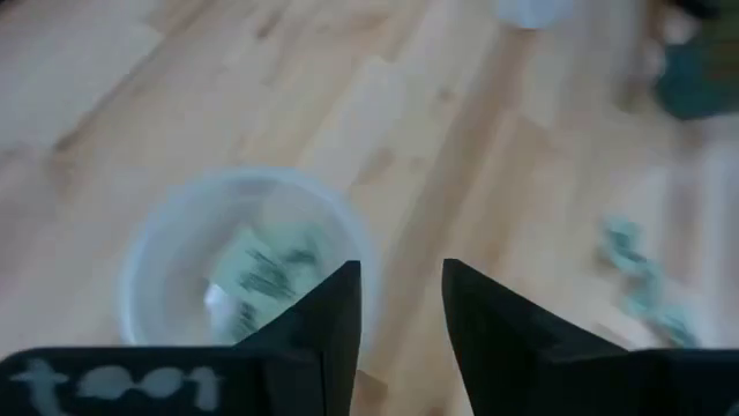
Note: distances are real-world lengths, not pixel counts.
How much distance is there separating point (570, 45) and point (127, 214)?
1.424 feet

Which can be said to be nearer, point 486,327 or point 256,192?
point 486,327

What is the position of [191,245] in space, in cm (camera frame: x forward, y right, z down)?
(17.3, -8.5, 1.5)

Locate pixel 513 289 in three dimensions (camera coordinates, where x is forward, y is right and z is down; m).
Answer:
(0.285, 0.107, 0.059)

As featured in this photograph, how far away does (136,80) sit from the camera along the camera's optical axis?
0.259m

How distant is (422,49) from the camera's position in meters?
0.336

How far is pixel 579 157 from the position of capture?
34.5cm

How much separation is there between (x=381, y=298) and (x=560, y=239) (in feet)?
0.538

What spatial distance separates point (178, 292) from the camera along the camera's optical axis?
6.72 inches

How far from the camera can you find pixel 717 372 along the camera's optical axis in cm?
3.6

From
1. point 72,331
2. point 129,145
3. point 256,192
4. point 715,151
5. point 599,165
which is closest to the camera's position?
point 256,192

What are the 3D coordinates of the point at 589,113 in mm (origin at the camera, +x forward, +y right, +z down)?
(366, 214, -97)

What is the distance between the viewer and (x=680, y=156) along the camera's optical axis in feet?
1.255

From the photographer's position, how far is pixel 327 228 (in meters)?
0.186

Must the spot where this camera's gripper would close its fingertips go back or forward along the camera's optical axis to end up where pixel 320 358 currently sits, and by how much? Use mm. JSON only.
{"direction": "back", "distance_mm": 56}

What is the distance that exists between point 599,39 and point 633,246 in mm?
235

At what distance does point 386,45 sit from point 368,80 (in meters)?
0.043

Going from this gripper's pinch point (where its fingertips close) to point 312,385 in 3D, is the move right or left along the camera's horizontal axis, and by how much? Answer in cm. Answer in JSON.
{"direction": "left", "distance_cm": 1.8}

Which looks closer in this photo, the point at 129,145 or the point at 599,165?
the point at 129,145

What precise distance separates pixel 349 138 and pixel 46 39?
0.215 metres

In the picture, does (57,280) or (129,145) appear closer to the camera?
(57,280)

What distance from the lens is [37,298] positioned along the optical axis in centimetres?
20.6

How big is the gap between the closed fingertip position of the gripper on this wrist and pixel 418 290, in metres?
0.161

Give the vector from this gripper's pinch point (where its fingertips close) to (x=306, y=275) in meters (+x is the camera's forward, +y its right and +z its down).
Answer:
(0.086, -0.045, 0.014)

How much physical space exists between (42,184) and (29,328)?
0.278ft

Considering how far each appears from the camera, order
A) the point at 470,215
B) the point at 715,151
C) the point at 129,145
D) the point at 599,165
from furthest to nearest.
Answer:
the point at 715,151 → the point at 599,165 → the point at 470,215 → the point at 129,145

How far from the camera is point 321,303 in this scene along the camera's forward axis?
0.075 metres
